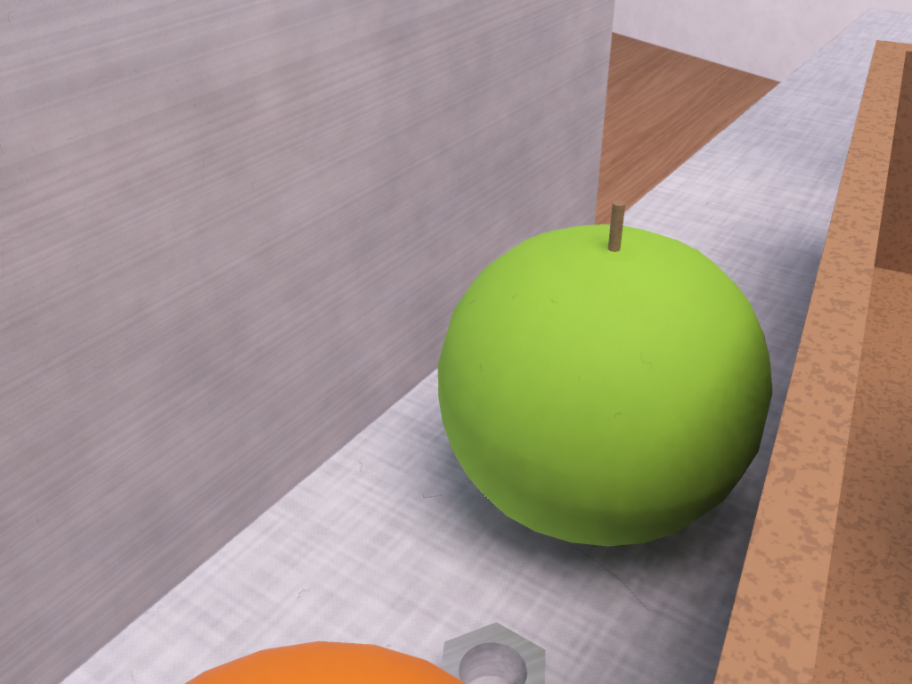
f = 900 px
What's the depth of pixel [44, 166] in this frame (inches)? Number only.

14

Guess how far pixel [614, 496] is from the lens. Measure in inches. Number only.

7

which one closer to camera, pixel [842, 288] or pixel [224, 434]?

pixel [842, 288]

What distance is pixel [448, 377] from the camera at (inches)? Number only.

7

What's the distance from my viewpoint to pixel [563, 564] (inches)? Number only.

8

